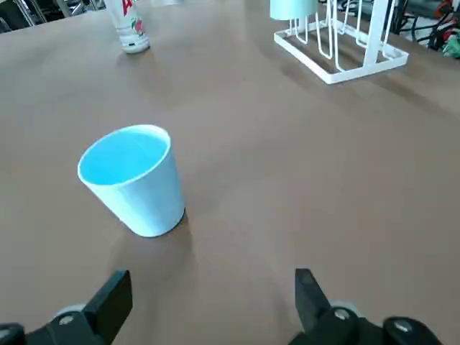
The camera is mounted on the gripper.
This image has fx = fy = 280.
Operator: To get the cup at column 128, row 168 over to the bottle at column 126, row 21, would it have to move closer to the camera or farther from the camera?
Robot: farther
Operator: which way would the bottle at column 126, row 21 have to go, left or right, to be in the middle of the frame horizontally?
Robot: right
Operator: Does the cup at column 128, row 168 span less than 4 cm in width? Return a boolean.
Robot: false
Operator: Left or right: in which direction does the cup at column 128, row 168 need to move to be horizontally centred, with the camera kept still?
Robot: right
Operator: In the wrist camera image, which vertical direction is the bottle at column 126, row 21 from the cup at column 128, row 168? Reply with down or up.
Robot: up
